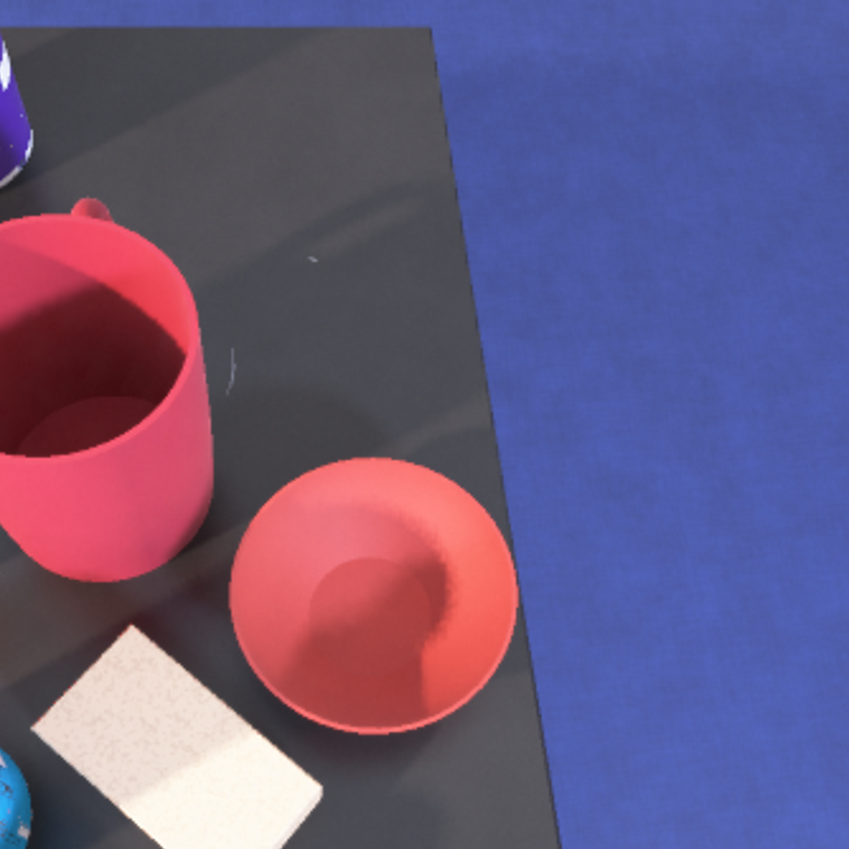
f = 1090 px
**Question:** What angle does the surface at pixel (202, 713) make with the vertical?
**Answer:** around 90°

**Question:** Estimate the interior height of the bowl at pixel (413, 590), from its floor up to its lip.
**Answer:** around 1.4 in

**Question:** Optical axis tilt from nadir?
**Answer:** around 27°

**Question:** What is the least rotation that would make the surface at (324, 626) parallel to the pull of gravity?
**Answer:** around 88°

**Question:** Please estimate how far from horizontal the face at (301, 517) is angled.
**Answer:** around 53°

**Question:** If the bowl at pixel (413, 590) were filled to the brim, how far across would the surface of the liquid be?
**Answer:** around 4.0 in

